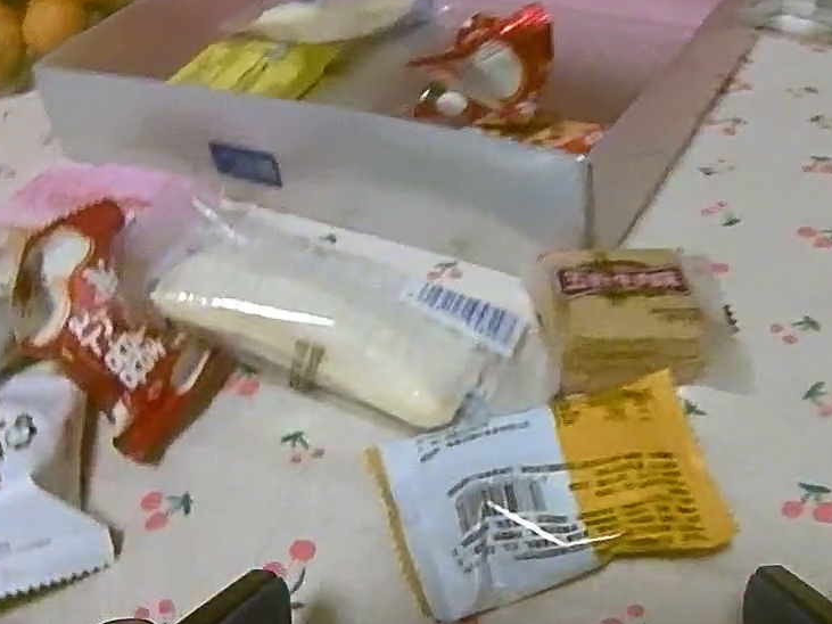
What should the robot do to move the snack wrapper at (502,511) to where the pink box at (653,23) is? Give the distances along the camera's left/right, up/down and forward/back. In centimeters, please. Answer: right by 6.7 cm, up by 19.6 cm, forward by 19.9 cm
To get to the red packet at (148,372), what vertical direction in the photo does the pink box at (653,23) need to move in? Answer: down
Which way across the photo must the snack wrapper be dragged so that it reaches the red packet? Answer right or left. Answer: left
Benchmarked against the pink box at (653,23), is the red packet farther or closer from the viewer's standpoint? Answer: closer
